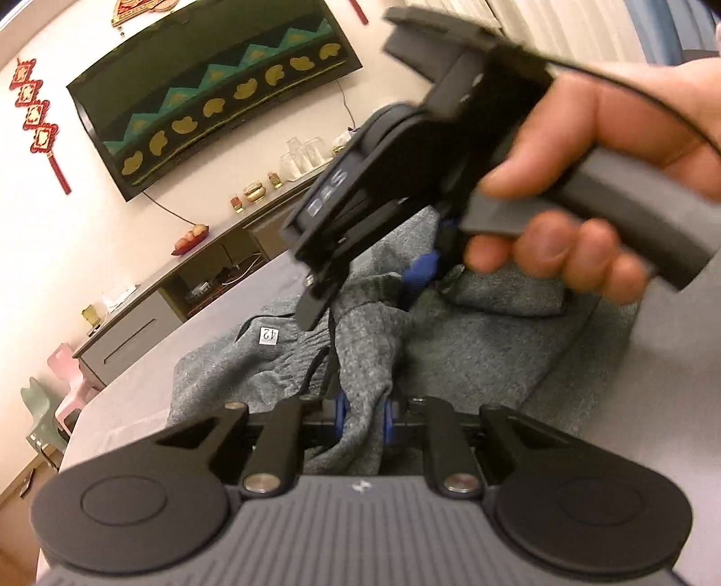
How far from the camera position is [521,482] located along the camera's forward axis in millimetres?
57

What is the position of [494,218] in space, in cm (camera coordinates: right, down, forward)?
(5.1, -3.4, 12.1)

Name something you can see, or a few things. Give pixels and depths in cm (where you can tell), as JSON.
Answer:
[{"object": "grey knit garment", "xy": [495, 342]}, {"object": "dark wall hanging", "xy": [216, 90], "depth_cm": 128.2}, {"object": "low cabinet", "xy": [149, 315], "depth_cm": 132.8}, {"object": "white size tag", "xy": [268, 334]}]

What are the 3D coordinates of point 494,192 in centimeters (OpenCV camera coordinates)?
(4.7, -4.1, 11.0)

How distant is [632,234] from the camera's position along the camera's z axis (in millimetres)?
90

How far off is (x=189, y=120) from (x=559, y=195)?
5.689 ft

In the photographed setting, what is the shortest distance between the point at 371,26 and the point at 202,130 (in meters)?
1.170

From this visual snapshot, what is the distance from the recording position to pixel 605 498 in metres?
0.047

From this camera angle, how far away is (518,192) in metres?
0.107

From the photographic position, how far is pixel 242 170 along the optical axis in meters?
1.576

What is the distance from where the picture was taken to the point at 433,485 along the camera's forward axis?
0.197 ft

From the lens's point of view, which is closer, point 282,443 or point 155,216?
point 282,443

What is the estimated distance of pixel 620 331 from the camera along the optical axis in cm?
15.9

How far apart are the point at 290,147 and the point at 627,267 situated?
1753 millimetres

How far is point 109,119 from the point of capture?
1.108m

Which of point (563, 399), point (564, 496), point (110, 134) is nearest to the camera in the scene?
point (564, 496)

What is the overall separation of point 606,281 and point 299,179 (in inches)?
62.70

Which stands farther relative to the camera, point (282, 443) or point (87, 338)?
point (87, 338)
